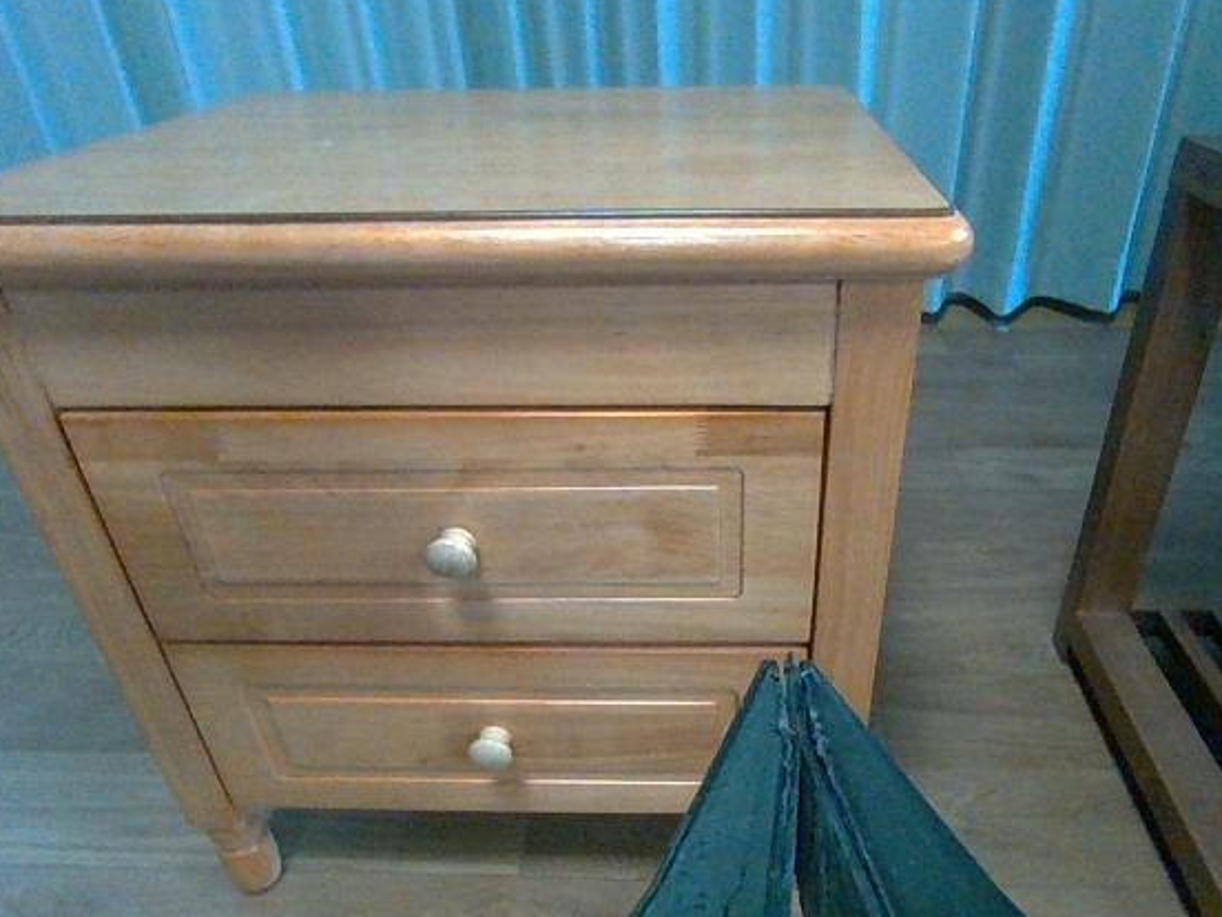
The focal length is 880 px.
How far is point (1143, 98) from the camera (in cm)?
129.9
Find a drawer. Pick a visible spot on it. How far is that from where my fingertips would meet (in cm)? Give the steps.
Where the fingertips would meet: pixel (763, 683), depth: about 10.0 cm
Drawer: pixel (266, 528), depth: about 46.1 cm
Ahead = object depth - fingertip depth = 46.1 - 10.0 = 36.1 cm
Right of the fingertips: about -23.2 cm
Down from the fingertips: about 0.0 cm
Straight-line distance = sqrt(ahead^2 + right^2 + down^2) = sqrt(36.1^2 + (-23.2)^2 + 0.0^2) = 42.9 cm
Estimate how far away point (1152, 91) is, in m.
1.290
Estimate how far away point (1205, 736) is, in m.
0.717
